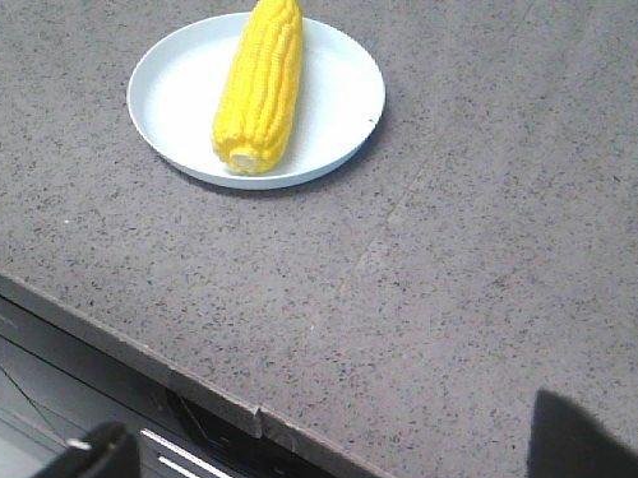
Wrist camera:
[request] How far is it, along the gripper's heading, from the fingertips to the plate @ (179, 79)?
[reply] 16.1 inches
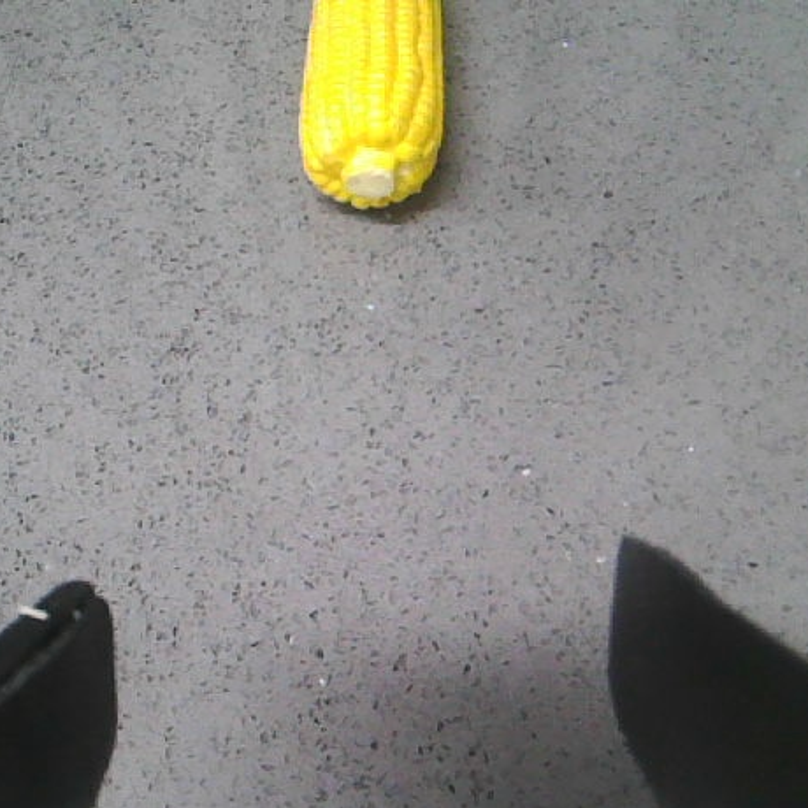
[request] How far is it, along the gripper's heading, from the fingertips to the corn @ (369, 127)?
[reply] 8.0 inches
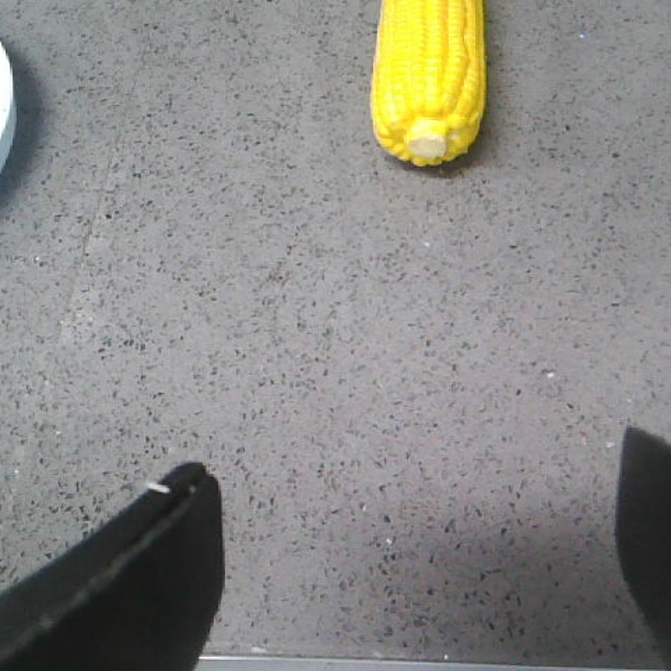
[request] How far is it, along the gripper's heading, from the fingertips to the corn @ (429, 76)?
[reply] 8.3 inches
